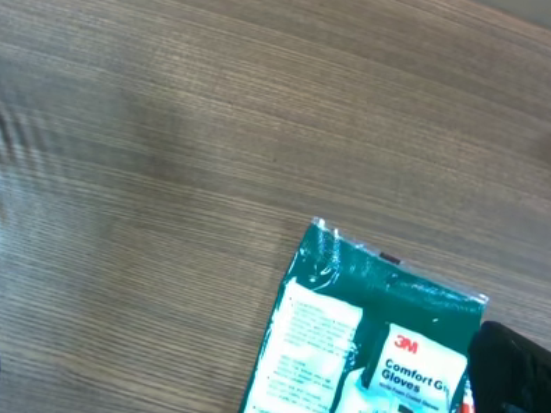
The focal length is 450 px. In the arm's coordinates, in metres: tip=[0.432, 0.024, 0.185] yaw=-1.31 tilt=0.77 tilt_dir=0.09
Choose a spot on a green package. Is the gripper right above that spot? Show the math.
Green package: pixel (359, 376)
Going straight down, the gripper lands at: (179, 337)
Error right in the picture ≈ 0.111 m
Error up in the picture ≈ -0.022 m
Picture right, in the arm's axes = (cos(yaw), sin(yaw)) = (cos(-1.31), sin(-1.31)) = (0.258, -0.966)
Picture up, in the arm's axes = (-sin(yaw), cos(yaw)) = (0.966, 0.258)
Move = error right * picture right + error up * picture up = 0.111 * (0.258, -0.966) + (-0.022) * (0.966, 0.258) = (0.007, -0.113) m
Target = tip + move = (0.432, 0.024) + (0.007, -0.113) = (0.439, -0.089) m
Length of the move = sqrt(0.007^2 + (-0.113)^2) = 0.113 m
Lined up (within 0.02 m)? 0.113 >= 0.02, so no
